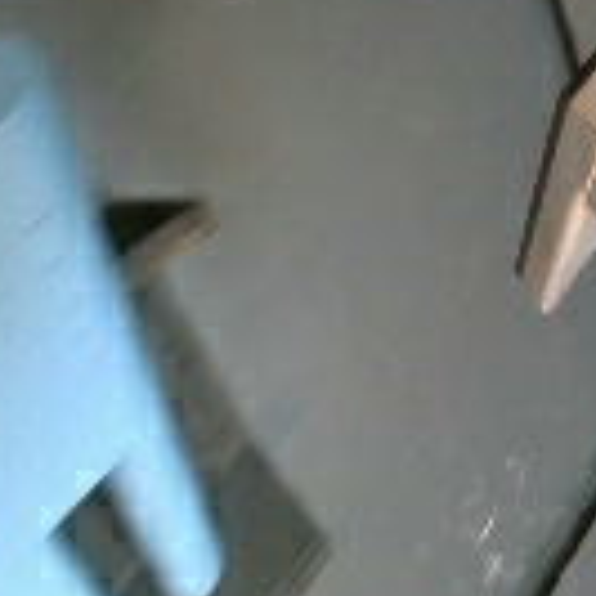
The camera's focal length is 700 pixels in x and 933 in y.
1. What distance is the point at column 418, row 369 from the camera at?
The depth is 29.3 centimeters.
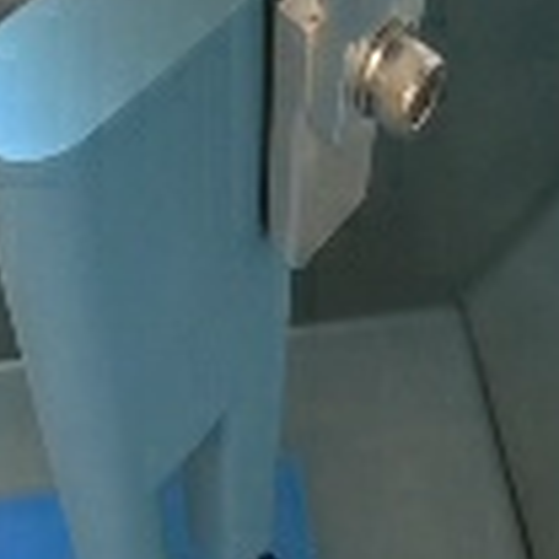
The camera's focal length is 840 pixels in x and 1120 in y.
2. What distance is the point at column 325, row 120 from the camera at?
The depth is 12.5 centimeters.
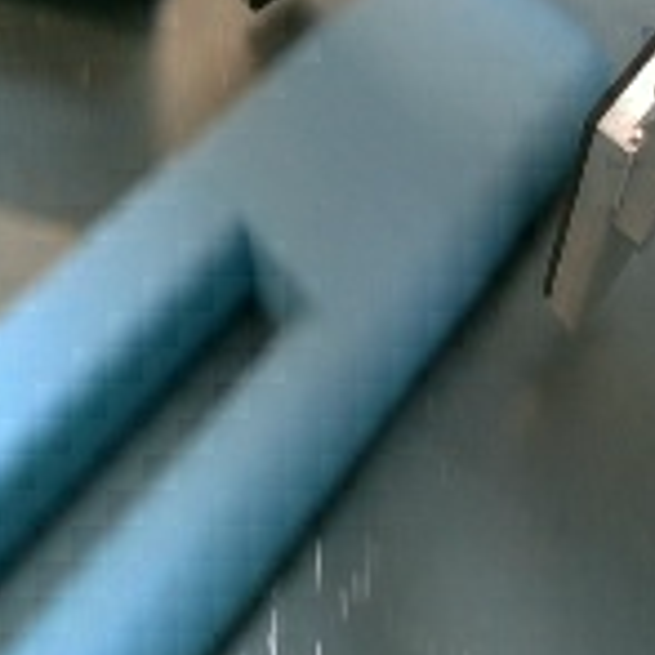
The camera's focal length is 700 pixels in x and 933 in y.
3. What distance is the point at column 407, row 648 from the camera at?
The depth is 11.6 centimeters.
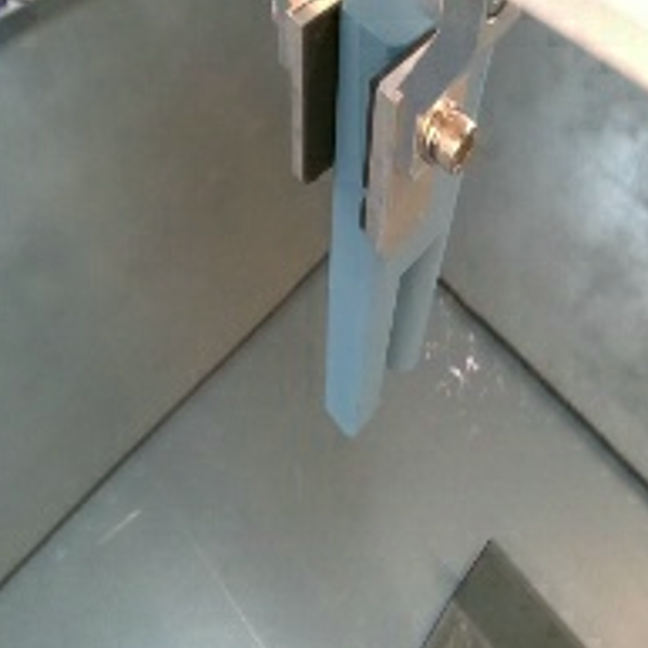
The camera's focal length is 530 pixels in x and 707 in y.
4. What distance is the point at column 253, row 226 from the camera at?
The depth is 40.9 centimeters.
